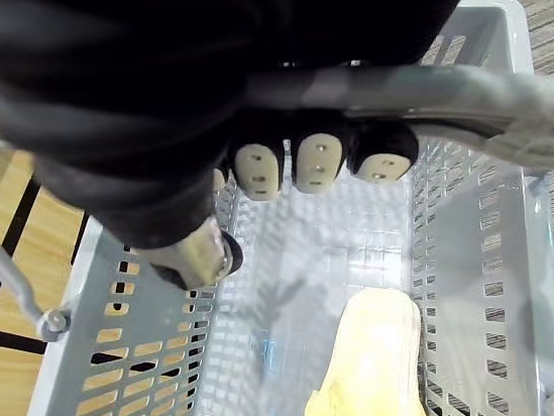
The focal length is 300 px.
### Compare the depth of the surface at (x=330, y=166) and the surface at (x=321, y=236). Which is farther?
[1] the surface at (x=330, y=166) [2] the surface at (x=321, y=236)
[2] the surface at (x=321, y=236)

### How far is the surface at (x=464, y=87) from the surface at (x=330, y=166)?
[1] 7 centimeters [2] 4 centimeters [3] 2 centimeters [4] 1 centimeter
[2] 4 centimeters

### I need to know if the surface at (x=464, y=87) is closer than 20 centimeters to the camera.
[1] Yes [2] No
[1] Yes

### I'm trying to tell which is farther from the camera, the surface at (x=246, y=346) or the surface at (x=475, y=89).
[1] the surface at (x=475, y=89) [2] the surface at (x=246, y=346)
[2] the surface at (x=246, y=346)

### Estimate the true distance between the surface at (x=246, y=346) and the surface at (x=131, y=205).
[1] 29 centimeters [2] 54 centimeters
[1] 29 centimeters

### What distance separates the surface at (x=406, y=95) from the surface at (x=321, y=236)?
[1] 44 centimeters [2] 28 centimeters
[2] 28 centimeters

